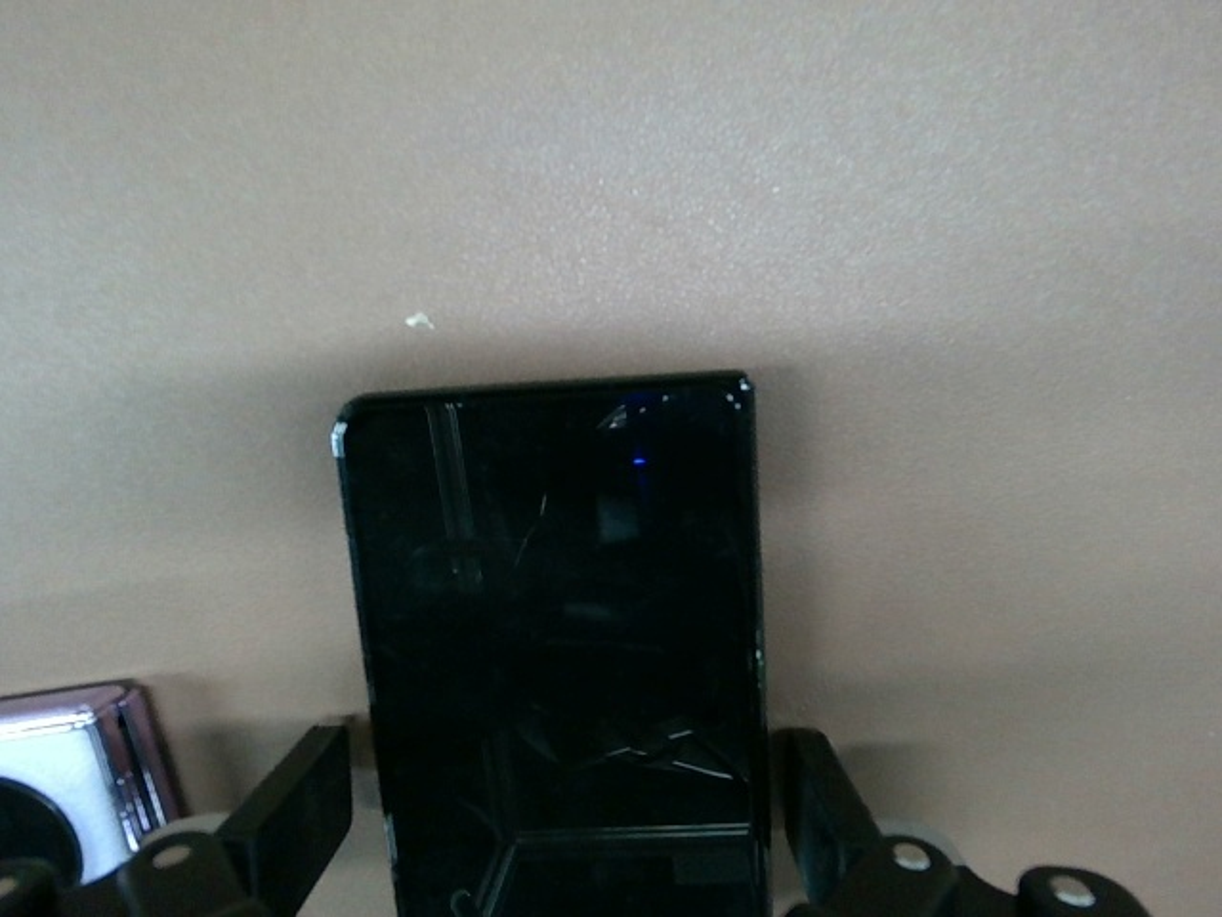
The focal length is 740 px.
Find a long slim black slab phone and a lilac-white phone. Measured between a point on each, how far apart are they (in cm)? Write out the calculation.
Long slim black slab phone: at (560, 612), depth ≈ 12.5 cm
Lilac-white phone: at (86, 767), depth ≈ 13.4 cm
Gap across the image ≈ 9.3 cm
Depth gap = 13.4 − 12.5 = 0.9 cm
Total distance = √(gap across the image² + depth gap²) = √(9.3² + 0.9²) = 9.3 cm
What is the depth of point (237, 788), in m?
0.15
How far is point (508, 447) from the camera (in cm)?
12.1
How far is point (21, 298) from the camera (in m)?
0.13
